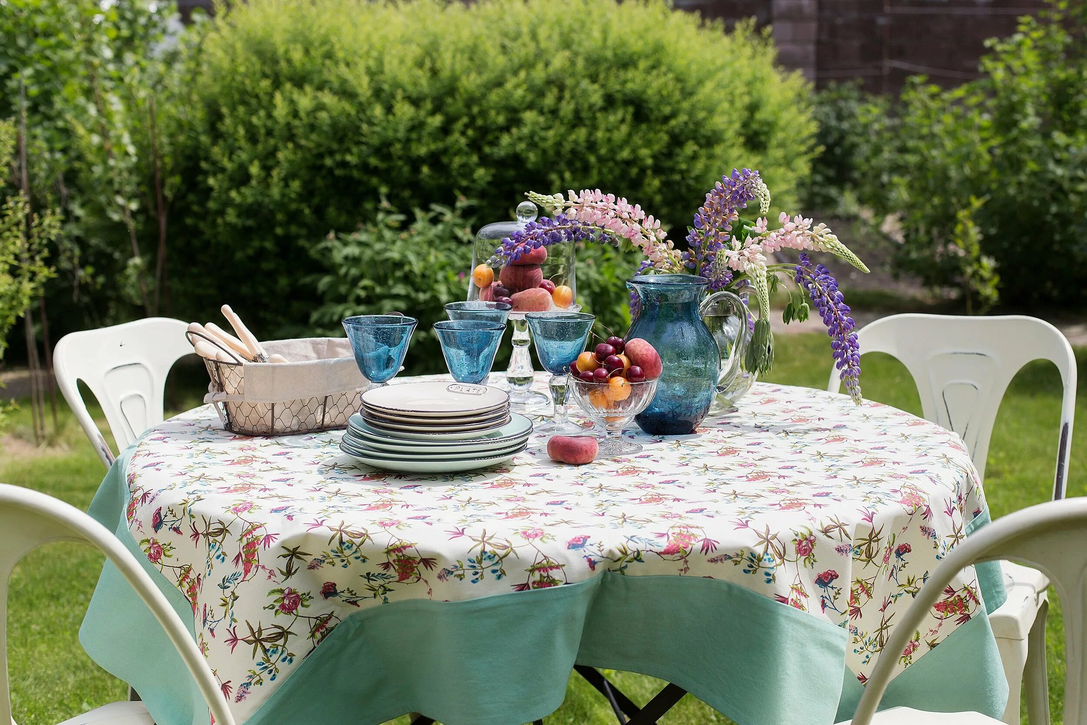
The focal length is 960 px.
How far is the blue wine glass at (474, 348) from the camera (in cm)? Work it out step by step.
Endpoints: (433, 326), (506, 326)
True size ~ 14.6 cm
Size in pixels = 506 - 433 = 73 px
Distance from the camera = focal length * true size / size in pixels = 960 * 14.6 / 73 = 192.0 cm
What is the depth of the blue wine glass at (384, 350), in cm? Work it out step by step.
Endpoints: (342, 324), (417, 324)
True size ~ 14.8 cm
Size in pixels = 417 - 342 = 75 px
Distance from the camera = focal length * true size / size in pixels = 960 * 14.8 / 75 = 189.4 cm
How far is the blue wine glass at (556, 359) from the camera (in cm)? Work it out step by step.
Endpoints: (561, 311), (561, 434)
True size ~ 24.7 cm
Size in pixels = 434 - 311 = 123 px
Distance from the camera = focal length * true size / size in pixels = 960 * 24.7 / 123 = 192.8 cm
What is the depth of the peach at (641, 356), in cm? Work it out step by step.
Endpoints: (629, 340), (659, 375)
True size ~ 8.4 cm
Size in pixels = sqrt((659 - 629)**2 + (375 - 340)**2) = 46 px
Distance from the camera = focal length * true size / size in pixels = 960 * 8.4 / 46 = 175.3 cm
